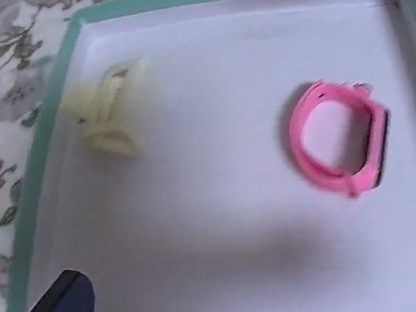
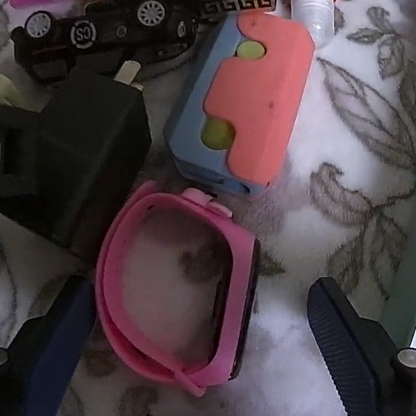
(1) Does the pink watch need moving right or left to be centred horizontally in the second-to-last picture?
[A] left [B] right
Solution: A
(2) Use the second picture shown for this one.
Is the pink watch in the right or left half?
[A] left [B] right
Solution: A
